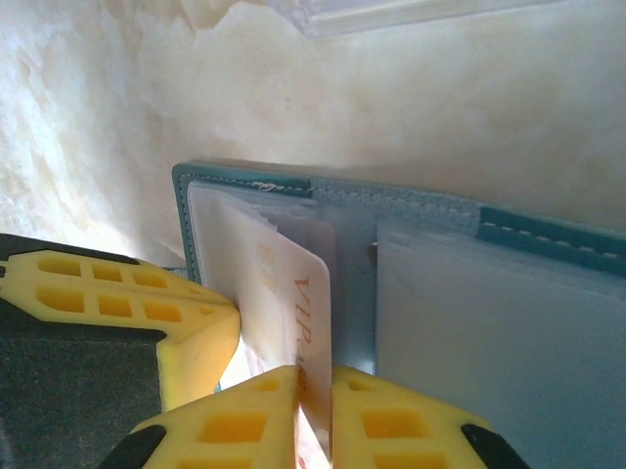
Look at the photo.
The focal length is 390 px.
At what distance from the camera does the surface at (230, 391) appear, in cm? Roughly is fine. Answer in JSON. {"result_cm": 8}
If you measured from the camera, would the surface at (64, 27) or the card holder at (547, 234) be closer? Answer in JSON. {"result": "card holder at (547, 234)"}
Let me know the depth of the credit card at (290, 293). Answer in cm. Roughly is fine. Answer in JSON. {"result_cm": 9}
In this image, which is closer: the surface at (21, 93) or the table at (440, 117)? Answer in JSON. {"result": "table at (440, 117)"}
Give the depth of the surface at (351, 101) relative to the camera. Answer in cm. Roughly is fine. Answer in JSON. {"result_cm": 8}
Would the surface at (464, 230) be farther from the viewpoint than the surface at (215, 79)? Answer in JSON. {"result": false}
